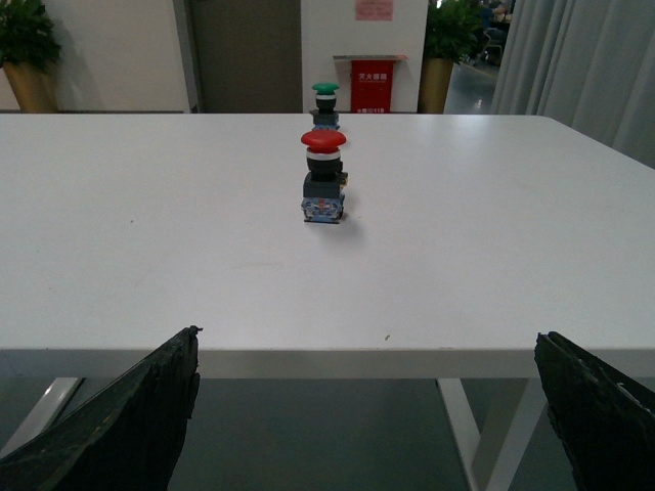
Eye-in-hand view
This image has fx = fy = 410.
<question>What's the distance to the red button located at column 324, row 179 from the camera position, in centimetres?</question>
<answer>34.4 centimetres.</answer>
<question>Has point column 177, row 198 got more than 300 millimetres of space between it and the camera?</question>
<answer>Yes.</answer>
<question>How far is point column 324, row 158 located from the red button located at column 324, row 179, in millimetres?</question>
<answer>19 millimetres.</answer>
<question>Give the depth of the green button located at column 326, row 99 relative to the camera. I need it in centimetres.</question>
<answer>57.7 centimetres.</answer>
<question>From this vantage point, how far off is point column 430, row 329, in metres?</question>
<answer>0.254 metres.</answer>
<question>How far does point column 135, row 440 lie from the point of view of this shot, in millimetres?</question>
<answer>72 millimetres.</answer>
